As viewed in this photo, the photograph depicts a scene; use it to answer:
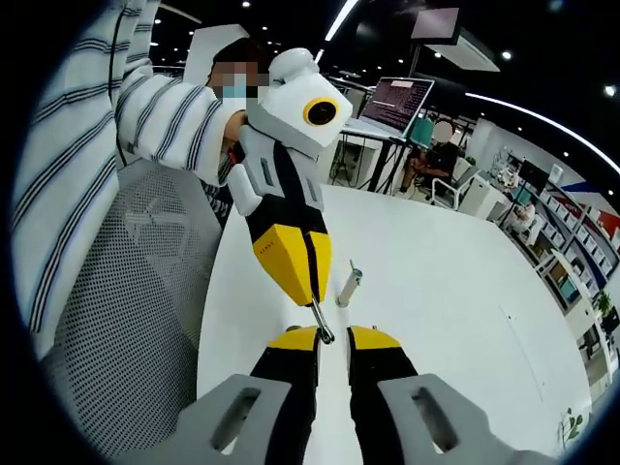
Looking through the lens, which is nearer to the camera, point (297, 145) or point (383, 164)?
point (297, 145)

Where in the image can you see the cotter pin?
(320,318)

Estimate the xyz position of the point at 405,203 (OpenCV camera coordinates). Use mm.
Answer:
(261, -105, 613)

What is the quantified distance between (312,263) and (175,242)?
19.7cm

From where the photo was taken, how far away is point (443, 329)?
10.31 inches

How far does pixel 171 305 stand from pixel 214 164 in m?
0.168

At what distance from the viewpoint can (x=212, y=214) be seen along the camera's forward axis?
305 mm

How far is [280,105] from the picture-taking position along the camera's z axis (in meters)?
0.122

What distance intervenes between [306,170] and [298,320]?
0.564 ft

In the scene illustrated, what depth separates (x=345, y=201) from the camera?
0.510 metres

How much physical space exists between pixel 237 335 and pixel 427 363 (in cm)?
24.5

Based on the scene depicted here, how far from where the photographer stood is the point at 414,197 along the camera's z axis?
222.0 cm

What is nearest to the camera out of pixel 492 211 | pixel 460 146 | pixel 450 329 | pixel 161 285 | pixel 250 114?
pixel 250 114

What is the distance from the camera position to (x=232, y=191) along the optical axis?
120 mm

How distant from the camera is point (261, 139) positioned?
134 millimetres

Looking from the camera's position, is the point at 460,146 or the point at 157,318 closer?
the point at 157,318

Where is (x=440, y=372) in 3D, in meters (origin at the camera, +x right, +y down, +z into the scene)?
(0.160, 0.185, 0.201)

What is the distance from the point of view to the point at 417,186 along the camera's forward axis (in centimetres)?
207.7
